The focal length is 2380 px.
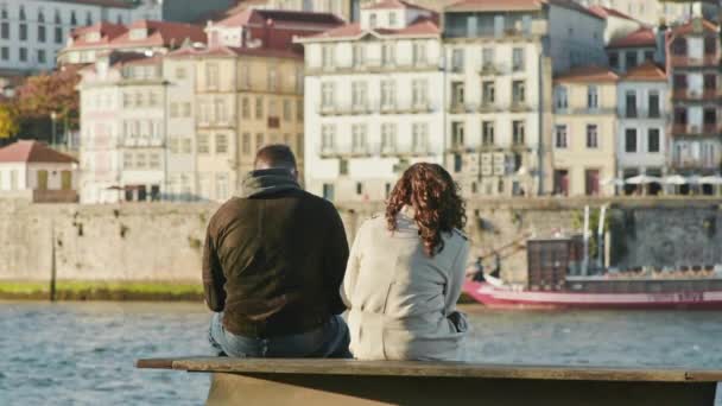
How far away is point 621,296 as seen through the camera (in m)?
67.1

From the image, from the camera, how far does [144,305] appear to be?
69875 mm

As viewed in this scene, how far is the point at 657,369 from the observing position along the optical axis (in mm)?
10195

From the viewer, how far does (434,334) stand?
11.0 meters

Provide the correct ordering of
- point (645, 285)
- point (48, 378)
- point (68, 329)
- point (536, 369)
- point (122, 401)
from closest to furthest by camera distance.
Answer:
point (536, 369)
point (122, 401)
point (48, 378)
point (68, 329)
point (645, 285)

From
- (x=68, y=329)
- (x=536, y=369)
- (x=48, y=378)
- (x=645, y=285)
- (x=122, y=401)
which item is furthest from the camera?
(x=645, y=285)

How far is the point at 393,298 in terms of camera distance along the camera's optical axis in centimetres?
1096

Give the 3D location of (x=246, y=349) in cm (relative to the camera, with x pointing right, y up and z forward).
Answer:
(-57, -73, 1191)

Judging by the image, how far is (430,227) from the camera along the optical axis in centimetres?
1083

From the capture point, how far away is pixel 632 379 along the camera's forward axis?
10.3m

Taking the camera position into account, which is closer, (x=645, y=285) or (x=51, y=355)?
(x=51, y=355)

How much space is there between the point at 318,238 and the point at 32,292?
6289 centimetres

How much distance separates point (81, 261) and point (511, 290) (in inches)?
577

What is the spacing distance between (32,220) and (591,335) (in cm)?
2649

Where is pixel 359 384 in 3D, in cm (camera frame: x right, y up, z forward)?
(-1, -83, 1095)

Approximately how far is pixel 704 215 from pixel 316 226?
2289 inches

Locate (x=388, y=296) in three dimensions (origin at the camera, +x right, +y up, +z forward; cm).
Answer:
(13, -43, 1096)

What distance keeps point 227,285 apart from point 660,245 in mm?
58023

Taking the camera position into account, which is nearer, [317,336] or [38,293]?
[317,336]

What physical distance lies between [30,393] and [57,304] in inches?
1402

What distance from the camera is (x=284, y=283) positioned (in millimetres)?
11797

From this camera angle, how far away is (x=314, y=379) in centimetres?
1101

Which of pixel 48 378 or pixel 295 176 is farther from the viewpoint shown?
pixel 48 378
